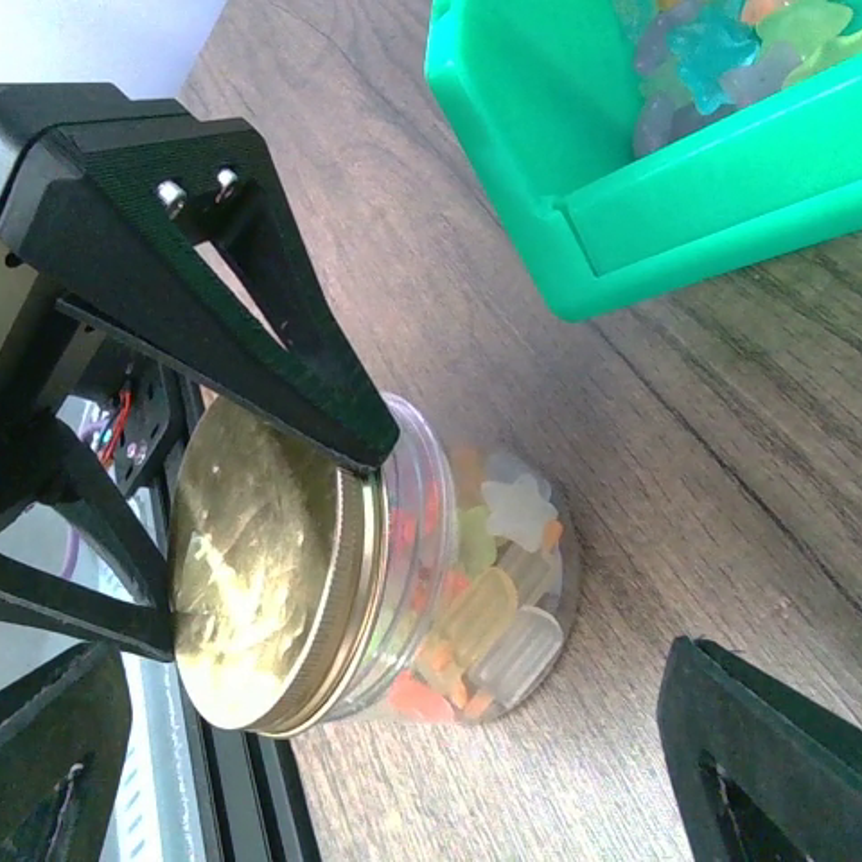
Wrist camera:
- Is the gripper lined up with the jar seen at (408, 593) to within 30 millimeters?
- yes
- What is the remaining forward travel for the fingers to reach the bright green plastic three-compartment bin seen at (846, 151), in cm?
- 6.1 centimeters ahead.
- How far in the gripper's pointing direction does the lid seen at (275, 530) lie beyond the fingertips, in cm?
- The lid seen at (275, 530): 5.7 centimeters.
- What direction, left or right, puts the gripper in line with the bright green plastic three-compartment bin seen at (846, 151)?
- My answer: right.
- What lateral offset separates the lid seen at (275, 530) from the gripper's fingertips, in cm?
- Something like 2.6 centimeters left.
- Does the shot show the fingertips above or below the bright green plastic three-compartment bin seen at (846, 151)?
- In the shot, the fingertips are below the bright green plastic three-compartment bin seen at (846, 151).
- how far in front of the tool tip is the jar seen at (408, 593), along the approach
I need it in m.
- The jar seen at (408, 593): 0.042 meters.
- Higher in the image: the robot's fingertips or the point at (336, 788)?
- The robot's fingertips are higher in the image.
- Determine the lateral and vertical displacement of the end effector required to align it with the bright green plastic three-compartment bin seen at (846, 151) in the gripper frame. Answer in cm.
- Move the gripper 7.9 centimeters right and 6.4 centimeters up.
